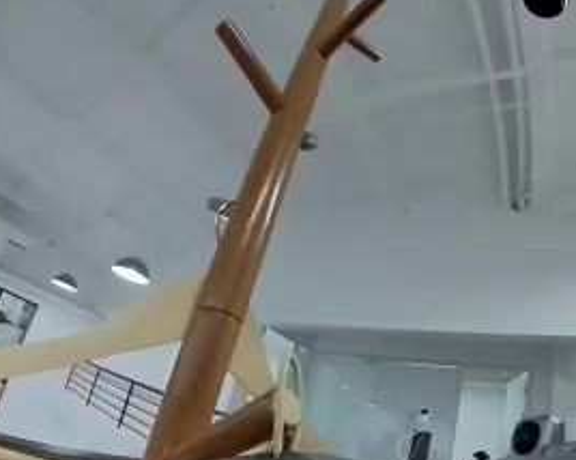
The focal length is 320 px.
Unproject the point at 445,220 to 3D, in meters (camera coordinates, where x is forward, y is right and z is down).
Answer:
(3.328, 1.687, -0.145)

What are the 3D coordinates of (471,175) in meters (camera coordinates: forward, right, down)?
(2.916, 1.739, -0.570)

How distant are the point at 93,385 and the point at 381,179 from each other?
5.891 metres

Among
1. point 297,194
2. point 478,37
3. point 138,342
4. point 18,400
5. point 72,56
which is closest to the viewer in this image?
point 138,342

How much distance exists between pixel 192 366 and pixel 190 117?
11.323 ft

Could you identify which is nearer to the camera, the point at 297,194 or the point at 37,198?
the point at 297,194

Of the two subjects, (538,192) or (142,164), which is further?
(142,164)

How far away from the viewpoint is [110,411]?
14.936 ft

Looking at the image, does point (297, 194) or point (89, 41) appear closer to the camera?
point (89, 41)

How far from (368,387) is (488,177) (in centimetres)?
340.8

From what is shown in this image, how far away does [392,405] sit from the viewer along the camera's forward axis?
4170mm

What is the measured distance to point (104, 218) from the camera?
4.871 m

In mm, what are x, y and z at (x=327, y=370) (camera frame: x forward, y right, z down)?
(4899, 666, 2274)

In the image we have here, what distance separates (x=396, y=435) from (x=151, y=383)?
3872 mm

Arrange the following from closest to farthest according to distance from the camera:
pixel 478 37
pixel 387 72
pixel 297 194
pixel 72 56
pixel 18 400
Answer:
pixel 478 37
pixel 387 72
pixel 72 56
pixel 297 194
pixel 18 400

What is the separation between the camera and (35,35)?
8.246 ft

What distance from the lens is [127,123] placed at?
3.433m

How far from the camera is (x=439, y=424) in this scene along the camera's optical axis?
373.4cm

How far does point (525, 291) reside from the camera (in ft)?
8.523

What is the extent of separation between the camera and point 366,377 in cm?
457.5

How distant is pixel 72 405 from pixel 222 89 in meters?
6.112

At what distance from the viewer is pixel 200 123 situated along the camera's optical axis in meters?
3.300

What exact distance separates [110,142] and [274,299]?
9.191 ft
